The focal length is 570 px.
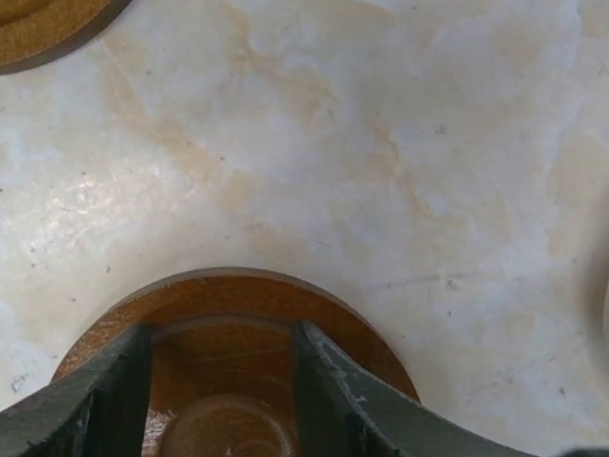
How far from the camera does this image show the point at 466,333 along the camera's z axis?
6.45 inches

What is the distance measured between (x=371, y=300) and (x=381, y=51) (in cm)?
6.6

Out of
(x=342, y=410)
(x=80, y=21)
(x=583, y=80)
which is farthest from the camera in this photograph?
(x=583, y=80)

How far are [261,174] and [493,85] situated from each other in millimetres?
65

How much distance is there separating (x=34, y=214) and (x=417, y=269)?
0.350 feet

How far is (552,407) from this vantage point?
16.9 cm

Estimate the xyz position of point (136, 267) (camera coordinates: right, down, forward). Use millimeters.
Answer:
(-47, 11, 153)

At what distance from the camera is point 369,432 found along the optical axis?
0.078 m

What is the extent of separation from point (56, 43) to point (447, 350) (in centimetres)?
13.3

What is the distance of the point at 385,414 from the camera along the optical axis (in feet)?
0.287

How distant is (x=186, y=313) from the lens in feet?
0.455

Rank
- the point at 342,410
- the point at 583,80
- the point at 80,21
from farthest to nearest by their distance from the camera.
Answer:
the point at 583,80, the point at 80,21, the point at 342,410

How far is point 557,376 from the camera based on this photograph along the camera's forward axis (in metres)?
0.168

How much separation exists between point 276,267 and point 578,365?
0.090 meters

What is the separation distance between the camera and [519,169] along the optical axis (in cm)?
15.9

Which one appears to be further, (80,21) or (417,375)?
(417,375)

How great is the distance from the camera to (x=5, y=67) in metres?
0.138

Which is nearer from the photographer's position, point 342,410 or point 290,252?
point 342,410

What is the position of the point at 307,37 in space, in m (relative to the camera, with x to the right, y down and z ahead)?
(0.000, -0.049, 0.150)

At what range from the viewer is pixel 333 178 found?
15.5 cm

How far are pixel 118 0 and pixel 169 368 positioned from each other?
9.4cm

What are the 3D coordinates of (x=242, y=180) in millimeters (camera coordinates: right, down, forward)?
(-17, -13, 153)
